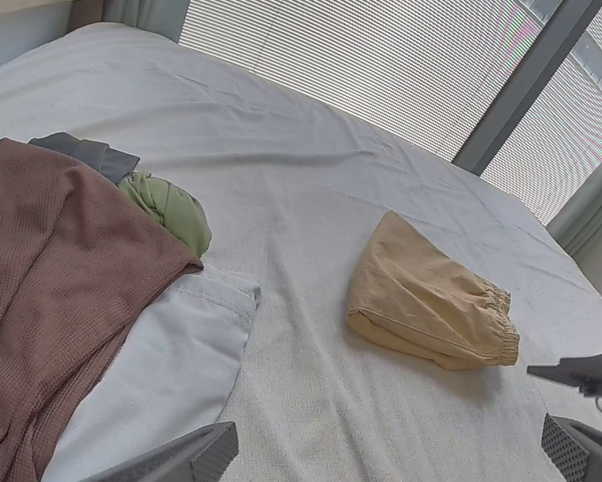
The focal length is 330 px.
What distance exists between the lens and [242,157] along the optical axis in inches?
22.83

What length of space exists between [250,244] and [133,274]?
0.171 metres

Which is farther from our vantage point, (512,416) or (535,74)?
(535,74)

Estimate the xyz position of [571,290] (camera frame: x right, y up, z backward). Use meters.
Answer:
(0.853, -0.151, -0.803)

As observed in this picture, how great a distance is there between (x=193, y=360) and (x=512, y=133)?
1604 millimetres

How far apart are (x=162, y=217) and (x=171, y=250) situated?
4.6cm

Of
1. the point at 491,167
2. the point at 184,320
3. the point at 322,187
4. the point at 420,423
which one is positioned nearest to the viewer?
the point at 184,320

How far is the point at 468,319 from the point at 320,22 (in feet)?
3.815

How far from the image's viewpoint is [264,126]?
735mm

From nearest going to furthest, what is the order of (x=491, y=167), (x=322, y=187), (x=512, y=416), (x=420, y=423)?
(x=420, y=423)
(x=512, y=416)
(x=322, y=187)
(x=491, y=167)

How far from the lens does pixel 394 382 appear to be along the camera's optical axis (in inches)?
13.26

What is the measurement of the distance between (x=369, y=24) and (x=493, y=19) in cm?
54.4

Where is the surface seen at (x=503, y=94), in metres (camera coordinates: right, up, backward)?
(0.900, 0.707, -1.259)

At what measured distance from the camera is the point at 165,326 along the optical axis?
0.860 feet

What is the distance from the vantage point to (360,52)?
1.161 meters

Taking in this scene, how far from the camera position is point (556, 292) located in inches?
28.19

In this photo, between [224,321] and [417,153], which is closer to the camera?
[224,321]

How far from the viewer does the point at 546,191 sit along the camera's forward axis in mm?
1486

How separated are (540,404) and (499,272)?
1.141 ft

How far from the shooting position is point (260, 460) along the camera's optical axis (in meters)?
0.234

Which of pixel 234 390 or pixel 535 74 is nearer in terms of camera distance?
pixel 234 390

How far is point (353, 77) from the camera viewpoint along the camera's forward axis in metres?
1.219

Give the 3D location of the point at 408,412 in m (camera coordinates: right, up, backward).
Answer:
(0.110, -0.186, -0.311)
